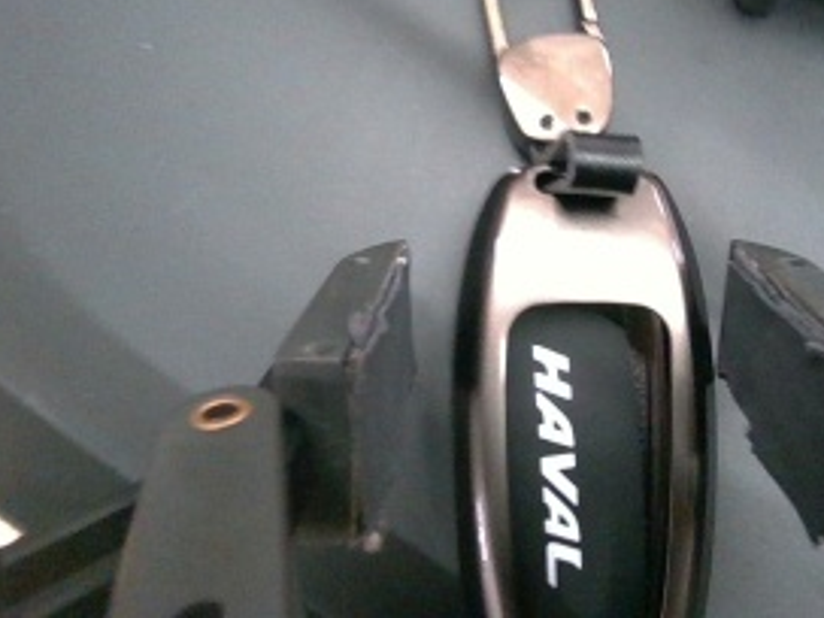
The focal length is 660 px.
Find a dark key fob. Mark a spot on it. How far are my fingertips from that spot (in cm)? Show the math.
Where the fingertips would meet: pixel (563, 292), depth: about 11.2 cm
Dark key fob: pixel (586, 352), depth: about 9.0 cm
Forward = object depth - fingertip depth = 9.0 - 11.2 = -2.2 cm
Right of the fingertips: about 0.1 cm
Down from the fingertips: about 0.7 cm
Total distance = sqrt(forward^2 + right^2 + down^2) = sqrt((-2.2)^2 + 0.1^2 + 0.7^2) = 2.3 cm
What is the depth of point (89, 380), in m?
0.12
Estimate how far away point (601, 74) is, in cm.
12.7
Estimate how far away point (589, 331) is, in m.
0.09
